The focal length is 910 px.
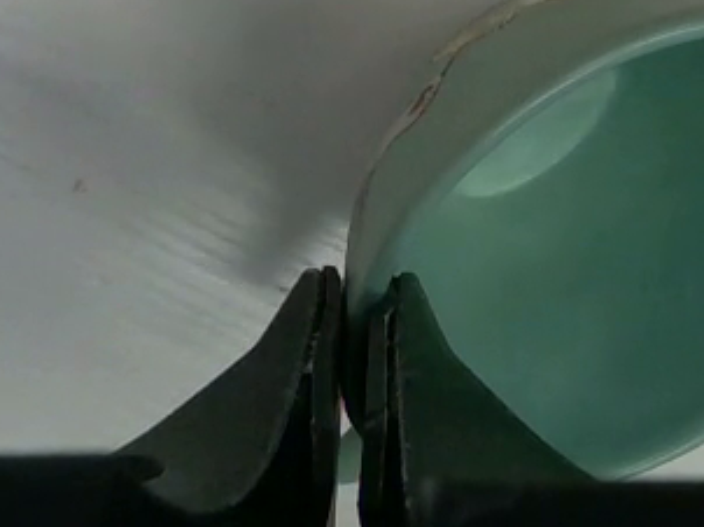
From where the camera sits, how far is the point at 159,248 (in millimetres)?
196

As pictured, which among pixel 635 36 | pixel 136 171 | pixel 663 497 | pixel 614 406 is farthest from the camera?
pixel 136 171

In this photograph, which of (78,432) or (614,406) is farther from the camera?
(78,432)

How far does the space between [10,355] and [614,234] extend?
0.128m

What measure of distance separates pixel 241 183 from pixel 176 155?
0.015 meters

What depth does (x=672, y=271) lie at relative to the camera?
0.165 metres

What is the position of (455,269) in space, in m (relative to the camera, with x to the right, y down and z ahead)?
(0.020, 0.001, 0.174)

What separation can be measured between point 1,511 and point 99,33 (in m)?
0.154

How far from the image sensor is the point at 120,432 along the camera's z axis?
0.699 ft

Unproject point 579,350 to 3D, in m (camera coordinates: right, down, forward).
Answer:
(0.042, 0.016, 0.168)

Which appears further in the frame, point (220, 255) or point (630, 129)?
point (220, 255)

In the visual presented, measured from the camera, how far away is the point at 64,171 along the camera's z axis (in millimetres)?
185

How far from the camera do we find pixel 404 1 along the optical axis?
0.184 meters

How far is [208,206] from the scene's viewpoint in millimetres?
194

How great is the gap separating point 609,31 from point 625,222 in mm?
69

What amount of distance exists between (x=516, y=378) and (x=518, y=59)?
0.241ft

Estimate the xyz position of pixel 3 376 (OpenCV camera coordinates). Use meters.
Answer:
(-0.074, 0.023, 0.201)

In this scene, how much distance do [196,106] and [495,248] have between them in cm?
6.7

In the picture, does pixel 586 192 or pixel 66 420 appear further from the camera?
pixel 66 420

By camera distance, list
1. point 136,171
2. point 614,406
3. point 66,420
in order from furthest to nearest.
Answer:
1. point 66,420
2. point 136,171
3. point 614,406

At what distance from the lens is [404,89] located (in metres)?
0.192

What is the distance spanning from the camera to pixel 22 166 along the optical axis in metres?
0.183

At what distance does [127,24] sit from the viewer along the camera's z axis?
17.5 cm
